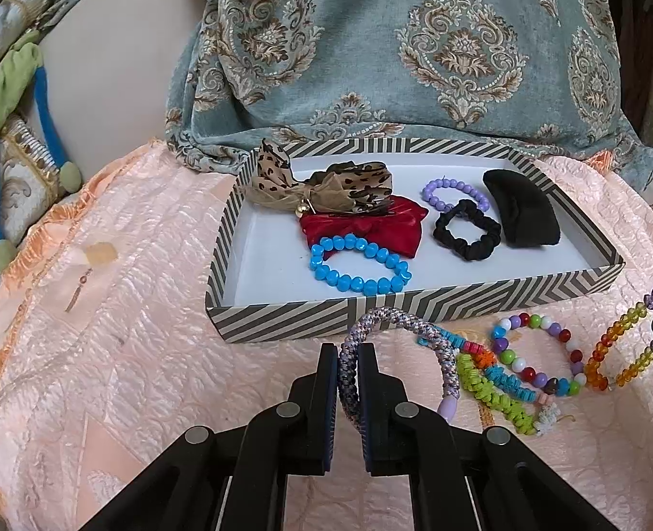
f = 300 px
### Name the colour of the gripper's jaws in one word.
Black

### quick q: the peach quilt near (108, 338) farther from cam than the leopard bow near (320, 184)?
Nope.

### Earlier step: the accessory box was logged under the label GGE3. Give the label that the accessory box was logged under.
The accessory box was logged under the label GGE3.

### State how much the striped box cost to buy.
The photo can't tell its price.

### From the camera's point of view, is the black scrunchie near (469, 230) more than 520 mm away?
Nope.

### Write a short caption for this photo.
A black gripper holds a braided band near a shallow box of hair accessories and beaded bracelets on a quilted cover.

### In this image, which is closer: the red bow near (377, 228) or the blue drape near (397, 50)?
red bow

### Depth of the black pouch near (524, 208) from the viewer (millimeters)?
227

